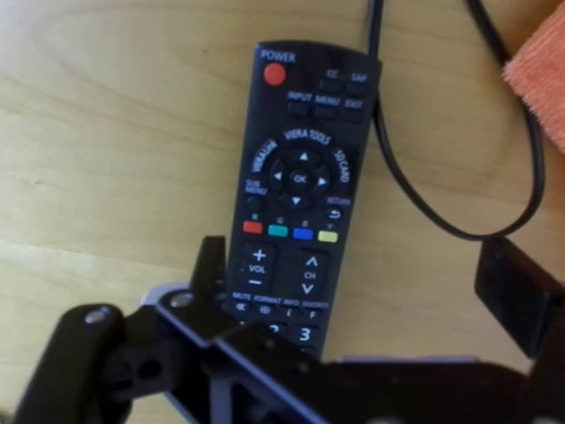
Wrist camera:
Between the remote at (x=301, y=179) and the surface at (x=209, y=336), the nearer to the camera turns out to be the surface at (x=209, y=336).
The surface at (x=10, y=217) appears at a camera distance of 8.6 inches.
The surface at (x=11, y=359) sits 9.4 inches from the camera.
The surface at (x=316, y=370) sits 3.3 inches from the camera.
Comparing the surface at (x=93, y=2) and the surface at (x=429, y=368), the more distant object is the surface at (x=93, y=2).
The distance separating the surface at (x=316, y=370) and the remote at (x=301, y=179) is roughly 4.7 inches.
